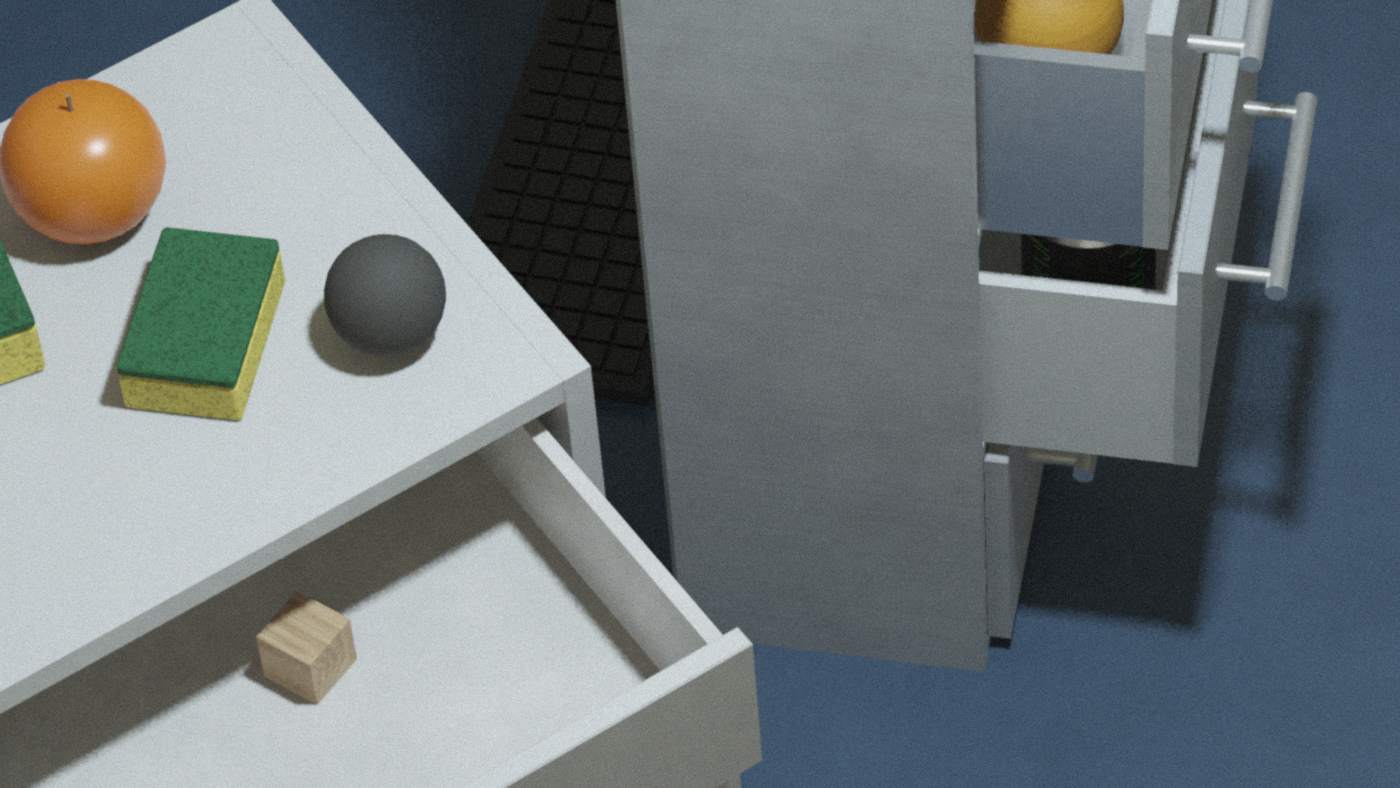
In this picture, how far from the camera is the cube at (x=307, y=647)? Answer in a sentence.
The camera is separated from the cube at (x=307, y=647) by 7.9 feet.
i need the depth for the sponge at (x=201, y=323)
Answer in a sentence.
Relative to the camera, the sponge at (x=201, y=323) sits at a depth of 7.9 feet.
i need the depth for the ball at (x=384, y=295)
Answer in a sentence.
The camera's distance to the ball at (x=384, y=295) comes out to 7.8 feet.
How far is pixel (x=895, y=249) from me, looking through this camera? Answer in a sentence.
Pixel (x=895, y=249) is at a depth of 8.1 feet.
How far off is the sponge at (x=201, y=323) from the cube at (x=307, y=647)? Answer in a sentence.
The cube at (x=307, y=647) and the sponge at (x=201, y=323) are 0.5 feet apart.
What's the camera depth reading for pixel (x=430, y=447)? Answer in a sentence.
Pixel (x=430, y=447) lies at roughly 7.8 feet from the camera.
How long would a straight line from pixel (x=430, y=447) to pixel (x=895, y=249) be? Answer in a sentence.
Taking depth into account, pixel (x=430, y=447) and pixel (x=895, y=249) are 0.8 feet apart.
